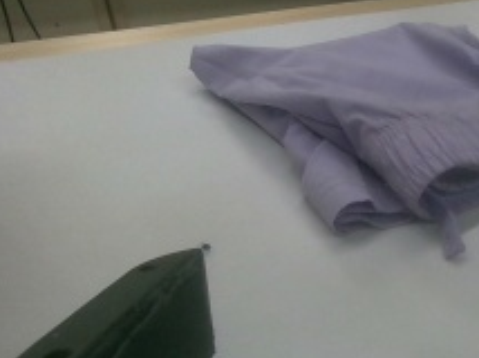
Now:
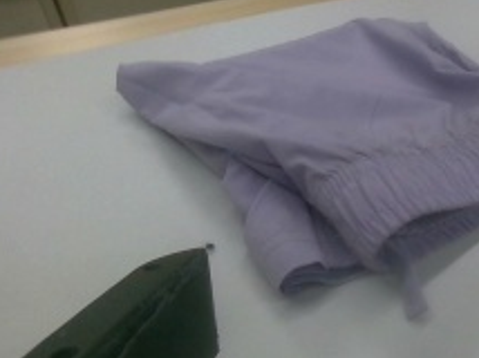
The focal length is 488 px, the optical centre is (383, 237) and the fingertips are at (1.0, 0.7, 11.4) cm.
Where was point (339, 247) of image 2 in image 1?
[386, 195]
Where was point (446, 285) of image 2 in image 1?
out of view
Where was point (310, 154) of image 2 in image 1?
[366, 111]
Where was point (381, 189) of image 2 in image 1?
[428, 141]
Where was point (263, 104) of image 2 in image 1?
[321, 77]
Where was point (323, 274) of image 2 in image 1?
[372, 214]
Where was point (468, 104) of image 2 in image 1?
out of view
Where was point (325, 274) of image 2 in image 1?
[374, 215]
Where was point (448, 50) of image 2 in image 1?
out of view
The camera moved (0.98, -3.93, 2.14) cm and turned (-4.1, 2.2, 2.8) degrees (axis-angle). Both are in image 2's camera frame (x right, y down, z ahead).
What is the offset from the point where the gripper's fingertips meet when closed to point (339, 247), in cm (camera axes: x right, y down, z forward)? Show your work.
In image 1: (386, 195)
Lens distortion: small
Without the rotation = (386, 195) rotated by (4.1, -2.2, -2.8) degrees = (364, 160)
Shift in y = 160 − 247 = -87 px
Pixels from centre = 160 − 237 = -77 px
Depth = (focal length × move down − pixels from centre × move ahead) / shift = (488 × (-3.93) − (-77) × 2.14) / (-87) = (-1917.84 − (-164.78)) / (-87) = -1753.06 / (-87) = 20.2 cm
Right of the camera = (x − centre x) × depth / focal length = (339 − 383) × 20.2 / 488 = -1.8 cm
Down from the camera = (y − centre y) × depth / focal length = (247 − 237) × 20.2 / 488 = 0.4 cm
Offset = (right, down, depth) − fingertips = (-1.8, 0.4, 20.2) − (1.0, 0.7, 11.4) = (-2.8, -0.3, 8.8) cm
Between the fingers? no
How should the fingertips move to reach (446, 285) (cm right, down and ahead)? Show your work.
In image 1: out of view, so can't triangulate
Estimated depth ≈ 20.7 cm
Right of the camera = (x − centre x) × depth / focal length = (446 − 383) × 20.7 / 488 = 2.7 cm
Down from the camera = (y − centre y) × depth / focal length = (285 − 237) × 20.7 / 488 = 2.0 cm
Offset = (right, down, depth) − fingertips = (2.7, 2.0, 20.7) − (1.0, 0.7, 11.4) = (1.7, 1.3, 9.3) cm
Between the fingers? no
